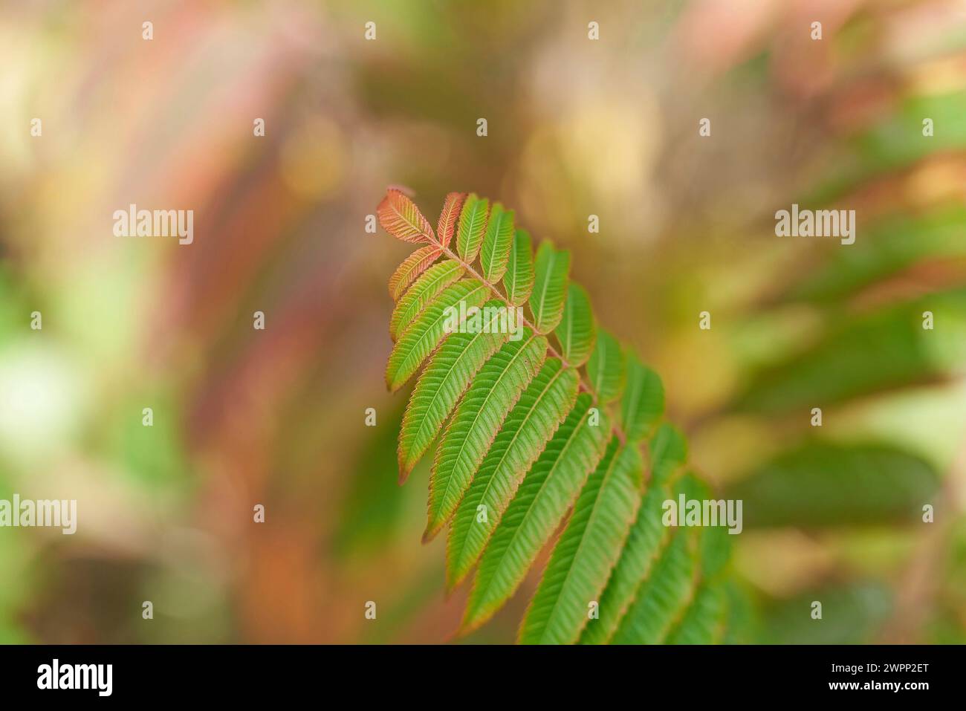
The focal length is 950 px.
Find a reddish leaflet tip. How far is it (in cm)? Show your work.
Location: (404, 218)
Endpoints: (383, 200), (432, 243)
Size in pixels = sqrt((432 - 383)^2 + (243 - 200)^2) = 65 px
Actual size ≈ 2.3 cm
Distance = focal length * actual size / size in pixels = 950 * 2.3 / 65 = 33.6 cm
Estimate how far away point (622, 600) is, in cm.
37.0
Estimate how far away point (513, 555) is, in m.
0.346
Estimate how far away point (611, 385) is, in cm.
37.8
